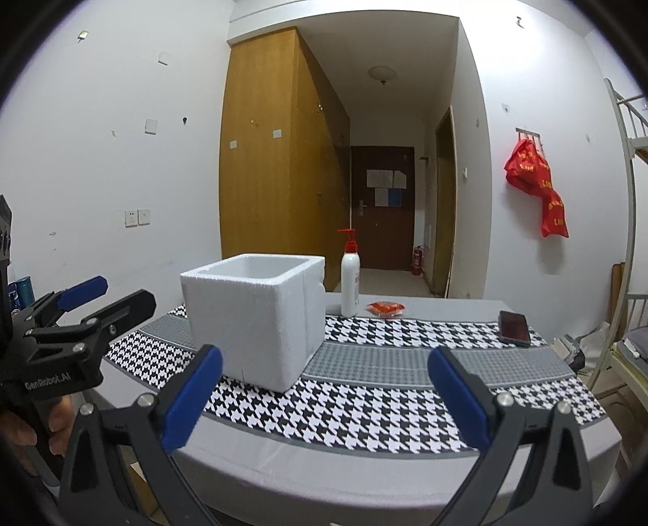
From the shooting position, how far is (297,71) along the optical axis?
138.0 centimetres

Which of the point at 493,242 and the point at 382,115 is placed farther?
the point at 382,115

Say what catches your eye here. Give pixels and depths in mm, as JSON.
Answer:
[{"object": "houndstooth tablecloth", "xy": [405, 421], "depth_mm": 258}, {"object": "little fire extinguisher", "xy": [417, 259], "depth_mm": 3732}]

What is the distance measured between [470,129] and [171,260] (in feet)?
7.251

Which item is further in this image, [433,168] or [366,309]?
[433,168]

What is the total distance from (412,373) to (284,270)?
0.280m

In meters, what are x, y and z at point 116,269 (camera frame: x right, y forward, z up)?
(-1.034, 0.909, 0.032)

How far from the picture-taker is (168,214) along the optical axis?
1.234 metres

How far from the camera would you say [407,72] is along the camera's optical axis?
6.139ft

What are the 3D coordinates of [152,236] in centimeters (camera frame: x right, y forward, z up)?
(-96.1, 113.4, 22.1)

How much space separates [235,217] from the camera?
1.703 metres

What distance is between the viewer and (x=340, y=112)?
2887mm

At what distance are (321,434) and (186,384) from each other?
0.229 m

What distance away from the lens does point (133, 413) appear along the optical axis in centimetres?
5.4

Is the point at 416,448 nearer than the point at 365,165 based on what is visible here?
Yes

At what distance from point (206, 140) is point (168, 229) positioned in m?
0.715

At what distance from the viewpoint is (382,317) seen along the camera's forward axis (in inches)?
21.92

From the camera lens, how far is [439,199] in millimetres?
2599
